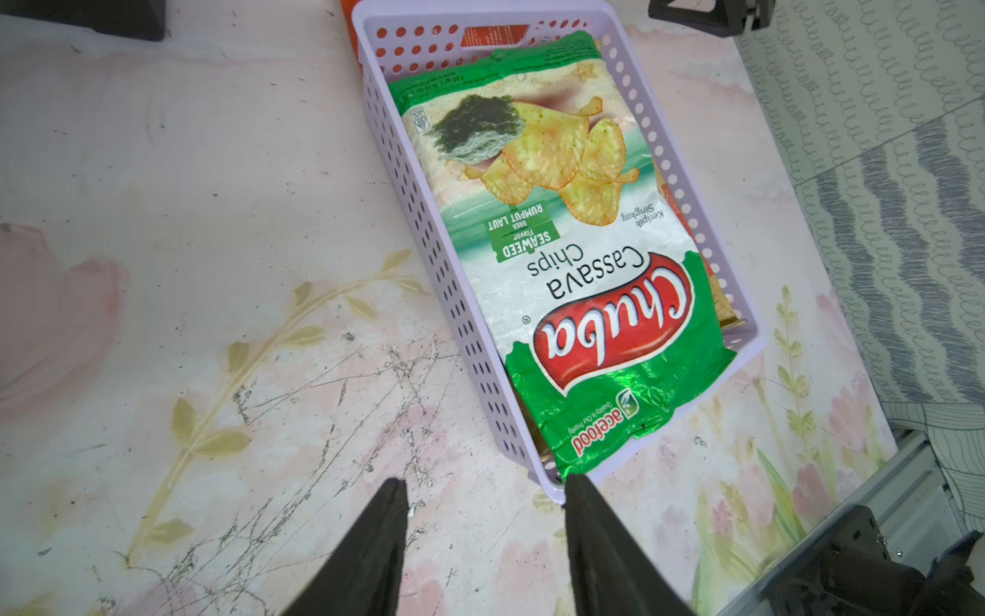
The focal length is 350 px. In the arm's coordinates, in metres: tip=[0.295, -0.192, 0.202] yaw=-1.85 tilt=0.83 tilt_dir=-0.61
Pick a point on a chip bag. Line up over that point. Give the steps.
Chip bag: at (576, 249)
Where the gripper would land: (406, 445)
Offset right in the image: about 0.105 m
Offset up in the image: about 0.129 m
Image right, in the arm's axes = (cos(yaw), sin(yaw)) = (cos(-1.85), sin(-1.85)) = (-0.276, -0.961)
Image up, in the arm's axes = (-sin(yaw), cos(yaw)) = (0.961, -0.276)
Move = offset right * image right + offset up * image up = 0.105 * (-0.276, -0.961) + 0.129 * (0.961, -0.276) = (0.095, -0.137) m
Goal = tip + move = (0.295, -0.192) + (0.095, -0.137) = (0.390, -0.329) m
Length of the move = sqrt(0.095^2 + (-0.137)^2) = 0.167 m
Lined up before moving (within 0.02 m)? 0.167 >= 0.02, so no
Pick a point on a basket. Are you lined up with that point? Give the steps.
Basket: at (415, 35)
Where the gripper would land: (406, 445)
Offset right in the image: about -0.021 m, after correcting for the viewing angle (in raw pixels, the point is right of the landing spot)
Offset up in the image: about 0.286 m
Image right, in the arm's axes = (cos(yaw), sin(yaw)) = (cos(-1.85), sin(-1.85)) = (-0.276, -0.961)
Image up, in the arm's axes = (-sin(yaw), cos(yaw)) = (0.961, -0.276)
Move = offset right * image right + offset up * image up = -0.021 * (-0.276, -0.961) + 0.286 * (0.961, -0.276) = (0.281, -0.059) m
Goal = tip + move = (0.295, -0.192) + (0.281, -0.059) = (0.576, -0.251) m
Length of the move = sqrt(0.281^2 + (-0.059)^2) = 0.287 m
Lined up (within 0.02 m)? 0.287 >= 0.02, so no
